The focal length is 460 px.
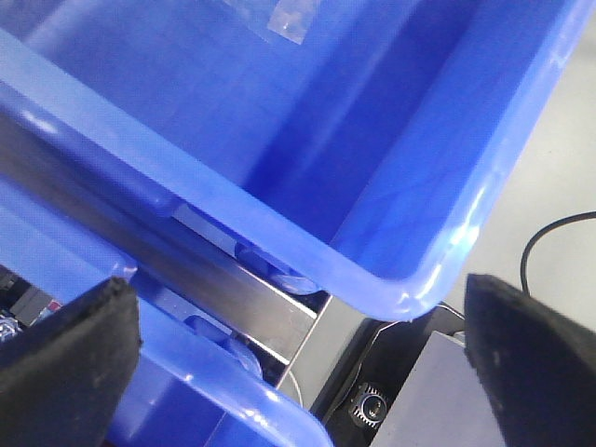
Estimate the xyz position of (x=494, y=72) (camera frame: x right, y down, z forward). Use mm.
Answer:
(108, -73, 255)

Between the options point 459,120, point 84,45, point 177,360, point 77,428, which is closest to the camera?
point 77,428

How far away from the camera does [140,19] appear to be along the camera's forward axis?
34.7cm

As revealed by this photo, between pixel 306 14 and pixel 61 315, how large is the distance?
345mm

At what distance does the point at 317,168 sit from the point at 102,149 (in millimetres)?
197

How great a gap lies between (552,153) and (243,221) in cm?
128.5

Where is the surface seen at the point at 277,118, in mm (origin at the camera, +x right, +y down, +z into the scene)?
(-16, -67, 355)

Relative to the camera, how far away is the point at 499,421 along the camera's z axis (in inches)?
3.78

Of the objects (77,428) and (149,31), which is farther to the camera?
(149,31)

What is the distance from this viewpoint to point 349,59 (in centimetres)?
37.8

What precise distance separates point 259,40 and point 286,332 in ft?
0.74

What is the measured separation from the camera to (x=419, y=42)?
0.39 metres

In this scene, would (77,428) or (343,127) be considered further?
(343,127)

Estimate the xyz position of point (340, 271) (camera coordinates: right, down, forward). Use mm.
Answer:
(16, 26, 179)

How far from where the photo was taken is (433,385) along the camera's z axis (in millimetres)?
806

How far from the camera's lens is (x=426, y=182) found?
24.3 cm

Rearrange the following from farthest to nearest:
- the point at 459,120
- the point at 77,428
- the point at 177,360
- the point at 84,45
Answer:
1. the point at 84,45
2. the point at 459,120
3. the point at 177,360
4. the point at 77,428

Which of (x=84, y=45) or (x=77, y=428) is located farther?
(x=84, y=45)

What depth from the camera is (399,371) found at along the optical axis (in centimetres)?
91.0

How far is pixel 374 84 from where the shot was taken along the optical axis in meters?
0.38

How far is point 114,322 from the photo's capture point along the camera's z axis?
90 millimetres

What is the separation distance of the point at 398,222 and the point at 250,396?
120 millimetres

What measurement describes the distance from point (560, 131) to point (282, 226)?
131.0 centimetres
